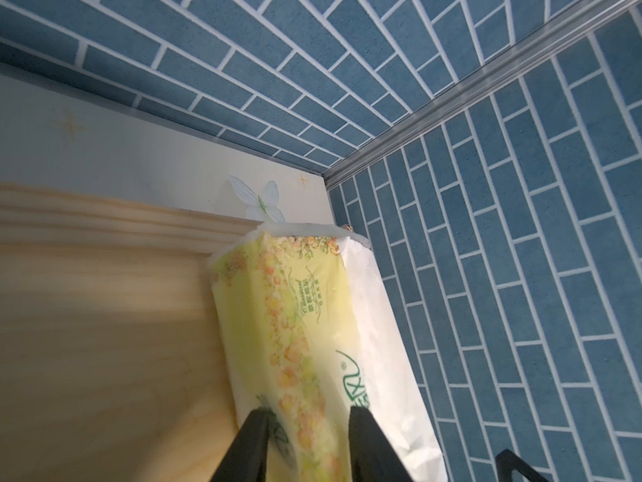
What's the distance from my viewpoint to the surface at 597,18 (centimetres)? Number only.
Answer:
41.5
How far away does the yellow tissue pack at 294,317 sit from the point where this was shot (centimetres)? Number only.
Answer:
9.5
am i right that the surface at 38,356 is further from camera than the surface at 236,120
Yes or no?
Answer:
no
